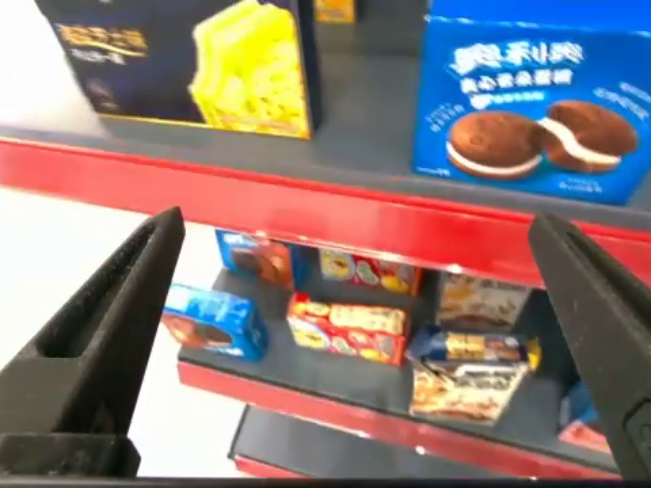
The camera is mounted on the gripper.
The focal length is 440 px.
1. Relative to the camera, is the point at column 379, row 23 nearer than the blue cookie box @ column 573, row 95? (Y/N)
N.
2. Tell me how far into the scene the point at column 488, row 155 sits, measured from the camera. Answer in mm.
244 millimetres.
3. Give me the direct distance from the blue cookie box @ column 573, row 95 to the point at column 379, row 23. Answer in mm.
204 millimetres.
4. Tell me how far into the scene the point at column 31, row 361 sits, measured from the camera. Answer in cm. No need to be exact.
8 centimetres.
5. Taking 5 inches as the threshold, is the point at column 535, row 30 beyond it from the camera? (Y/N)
Y.
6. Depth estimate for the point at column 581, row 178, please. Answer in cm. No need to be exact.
24 centimetres.
